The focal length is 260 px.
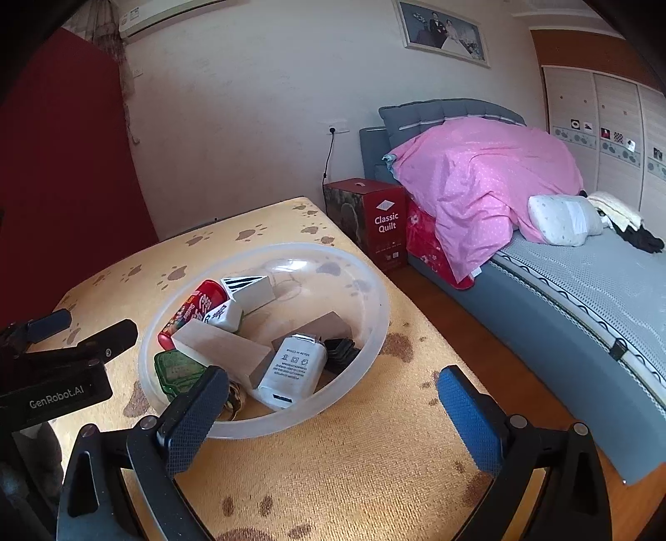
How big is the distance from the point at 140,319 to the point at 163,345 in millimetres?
128

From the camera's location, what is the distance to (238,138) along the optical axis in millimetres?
1335

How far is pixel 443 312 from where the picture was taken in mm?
1184

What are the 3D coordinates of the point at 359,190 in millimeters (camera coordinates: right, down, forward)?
(138, -566, 1324)

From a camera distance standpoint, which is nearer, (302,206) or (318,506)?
(318,506)

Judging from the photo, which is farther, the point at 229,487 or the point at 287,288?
the point at 287,288

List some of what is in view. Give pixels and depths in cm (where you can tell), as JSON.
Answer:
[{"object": "counter", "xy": [374, 470], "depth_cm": 12.0}, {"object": "framed photograph", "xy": [443, 33]}, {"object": "grey bed", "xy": [583, 300]}, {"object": "wooden floor", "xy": [499, 374], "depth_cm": 84.0}, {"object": "pale wardrobe", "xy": [603, 133]}, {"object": "pink quilt", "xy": [478, 187], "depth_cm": 85.9}]

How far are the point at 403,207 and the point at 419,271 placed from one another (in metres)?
0.393

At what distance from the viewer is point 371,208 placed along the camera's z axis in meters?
1.292

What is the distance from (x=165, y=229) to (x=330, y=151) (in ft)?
4.122

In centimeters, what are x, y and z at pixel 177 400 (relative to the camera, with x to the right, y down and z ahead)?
(-5.6, 3.9, 7.4)

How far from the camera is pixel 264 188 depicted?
1559mm

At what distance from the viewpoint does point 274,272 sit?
0.309 m

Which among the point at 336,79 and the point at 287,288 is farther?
the point at 336,79

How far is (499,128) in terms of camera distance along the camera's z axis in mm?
1041

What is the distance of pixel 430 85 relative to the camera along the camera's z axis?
4.780 feet

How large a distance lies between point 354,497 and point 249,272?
275 mm

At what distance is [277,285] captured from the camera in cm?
28.5
